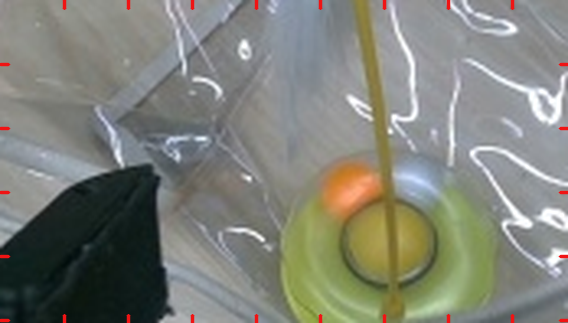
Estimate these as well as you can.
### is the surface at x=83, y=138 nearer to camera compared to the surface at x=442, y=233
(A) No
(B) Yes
A

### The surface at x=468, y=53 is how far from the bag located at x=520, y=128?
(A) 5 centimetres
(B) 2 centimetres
A

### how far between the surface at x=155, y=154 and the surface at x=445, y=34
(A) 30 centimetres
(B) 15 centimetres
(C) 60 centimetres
B

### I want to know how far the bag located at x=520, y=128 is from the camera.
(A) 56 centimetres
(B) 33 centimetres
B

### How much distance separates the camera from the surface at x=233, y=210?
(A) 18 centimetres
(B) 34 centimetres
B

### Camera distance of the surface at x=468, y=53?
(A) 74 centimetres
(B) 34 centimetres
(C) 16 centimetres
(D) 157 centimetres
B

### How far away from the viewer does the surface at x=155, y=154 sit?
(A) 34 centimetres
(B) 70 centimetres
A

